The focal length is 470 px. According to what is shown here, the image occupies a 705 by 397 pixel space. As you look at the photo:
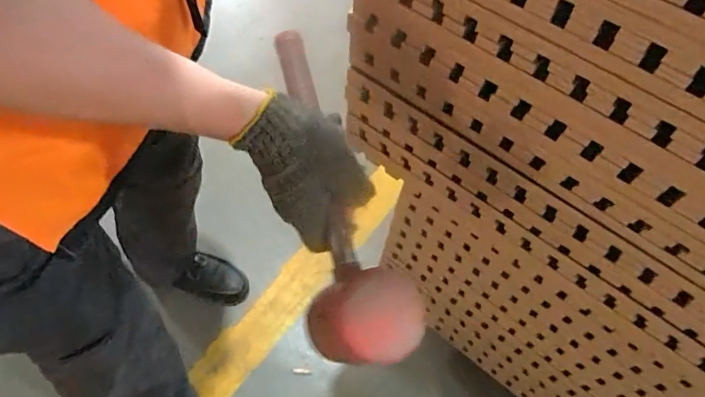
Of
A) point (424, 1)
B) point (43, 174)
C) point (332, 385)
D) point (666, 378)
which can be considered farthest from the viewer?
point (332, 385)

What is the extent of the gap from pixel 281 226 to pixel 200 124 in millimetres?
751

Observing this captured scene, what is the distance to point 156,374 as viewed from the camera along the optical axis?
68.9cm

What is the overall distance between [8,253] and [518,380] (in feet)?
2.47

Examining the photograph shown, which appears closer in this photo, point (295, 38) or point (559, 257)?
point (295, 38)

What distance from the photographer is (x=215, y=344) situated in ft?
3.19

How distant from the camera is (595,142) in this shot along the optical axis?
0.35 metres

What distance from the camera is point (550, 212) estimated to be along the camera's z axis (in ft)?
1.41

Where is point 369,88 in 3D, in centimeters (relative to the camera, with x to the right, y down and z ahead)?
(1.8, -11.4, 48.7)

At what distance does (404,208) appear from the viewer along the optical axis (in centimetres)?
69.4

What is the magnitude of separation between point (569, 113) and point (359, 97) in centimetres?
22.0

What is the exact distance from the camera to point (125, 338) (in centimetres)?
63.4

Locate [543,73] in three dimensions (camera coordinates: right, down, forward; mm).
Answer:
(141, -93, 347)

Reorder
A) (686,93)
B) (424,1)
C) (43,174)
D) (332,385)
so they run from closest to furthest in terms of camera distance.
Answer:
(686,93)
(424,1)
(43,174)
(332,385)

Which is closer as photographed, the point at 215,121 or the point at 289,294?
the point at 215,121

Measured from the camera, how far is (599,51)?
310 millimetres

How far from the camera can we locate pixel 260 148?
342mm

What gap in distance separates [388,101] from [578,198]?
0.20m

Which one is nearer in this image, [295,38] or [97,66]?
[97,66]

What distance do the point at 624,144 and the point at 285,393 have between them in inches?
31.58

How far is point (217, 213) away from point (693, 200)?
2.922ft

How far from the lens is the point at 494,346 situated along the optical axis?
78.4 centimetres

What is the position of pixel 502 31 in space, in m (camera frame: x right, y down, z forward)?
(0.112, -0.124, 0.348)
